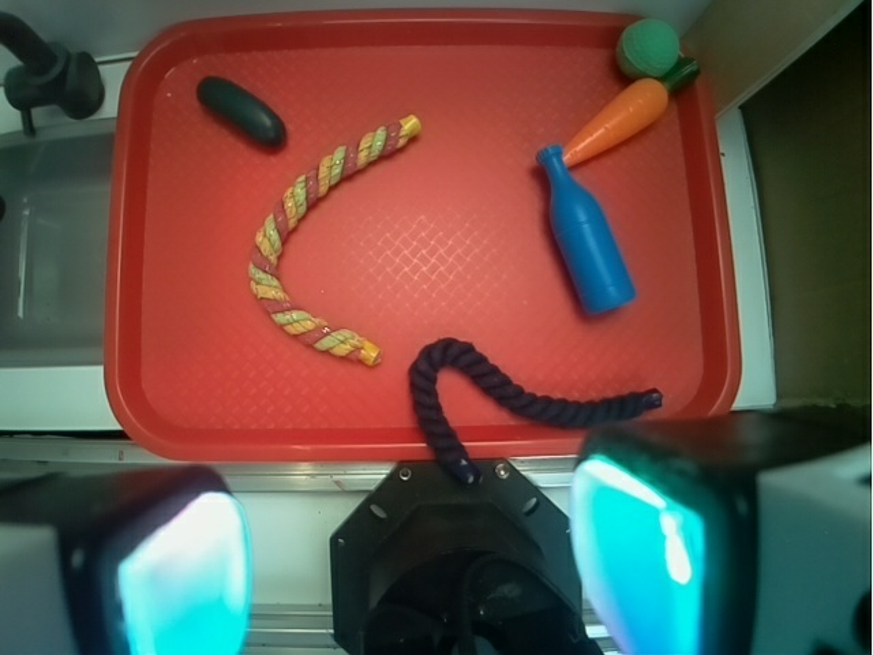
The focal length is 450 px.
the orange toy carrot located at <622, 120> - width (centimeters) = 2.8
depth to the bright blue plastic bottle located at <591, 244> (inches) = 10.1
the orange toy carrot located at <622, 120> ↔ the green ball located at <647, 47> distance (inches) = 2.1
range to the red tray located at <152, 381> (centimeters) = 27.2
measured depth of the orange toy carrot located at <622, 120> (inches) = 10.9
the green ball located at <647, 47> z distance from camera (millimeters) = 272
